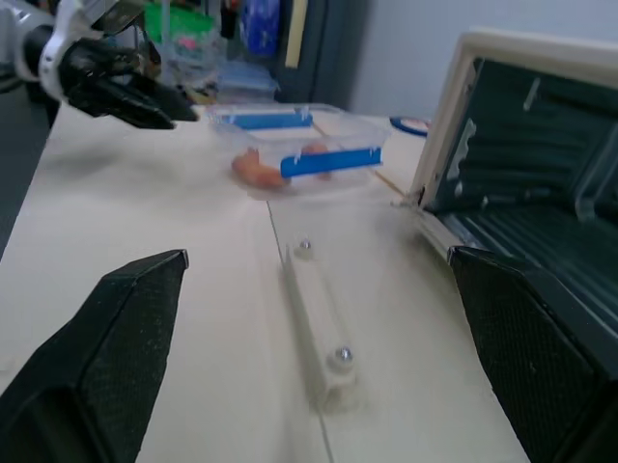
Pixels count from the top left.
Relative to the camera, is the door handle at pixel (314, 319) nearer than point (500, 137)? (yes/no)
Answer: yes
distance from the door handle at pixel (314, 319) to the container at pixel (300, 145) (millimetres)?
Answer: The distance from the door handle at pixel (314, 319) to the container at pixel (300, 145) is 207 mm.
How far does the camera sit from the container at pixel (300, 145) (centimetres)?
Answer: The container at pixel (300, 145) is at a depth of 38.1 cm.
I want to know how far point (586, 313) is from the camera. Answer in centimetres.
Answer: Looking through the camera, point (586, 313) is about 6.3 cm away.
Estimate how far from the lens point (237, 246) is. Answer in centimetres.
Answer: Point (237, 246) lies at roughly 31.6 cm from the camera.
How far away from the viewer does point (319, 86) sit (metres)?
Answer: The estimated depth of point (319, 86) from the camera is 1.046 m.
